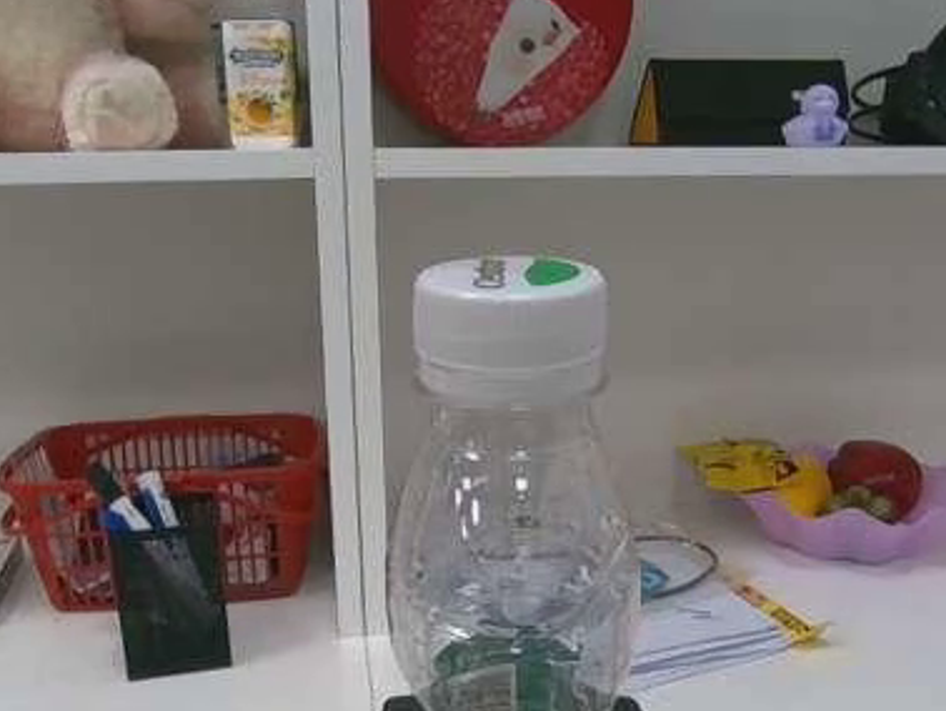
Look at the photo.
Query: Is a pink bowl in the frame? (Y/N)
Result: Y.
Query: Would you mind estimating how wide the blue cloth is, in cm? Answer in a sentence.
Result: I don't see a blue cloth.
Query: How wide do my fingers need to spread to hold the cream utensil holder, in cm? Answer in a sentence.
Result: The camera can't see the cream utensil holder from here.
